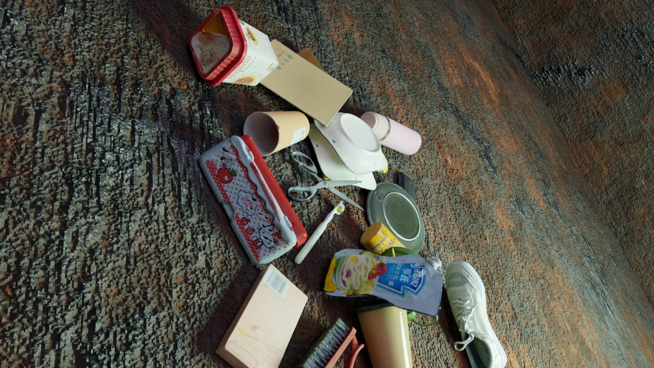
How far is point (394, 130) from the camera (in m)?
1.118
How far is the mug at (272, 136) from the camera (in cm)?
86.9
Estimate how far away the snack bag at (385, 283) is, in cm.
78.1
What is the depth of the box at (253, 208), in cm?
74.5
